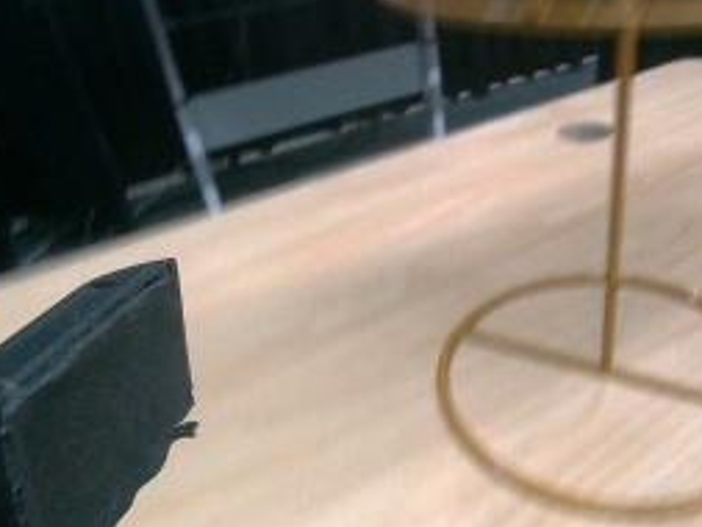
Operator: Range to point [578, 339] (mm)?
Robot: 301 mm
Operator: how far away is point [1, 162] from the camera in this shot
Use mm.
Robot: 1737 mm
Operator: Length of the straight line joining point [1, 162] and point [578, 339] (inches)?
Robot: 71.3 in
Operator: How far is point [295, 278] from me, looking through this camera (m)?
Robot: 0.402 m
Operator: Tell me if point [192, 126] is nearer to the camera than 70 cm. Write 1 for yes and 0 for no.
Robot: 0
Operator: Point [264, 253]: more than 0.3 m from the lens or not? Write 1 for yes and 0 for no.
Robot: 1
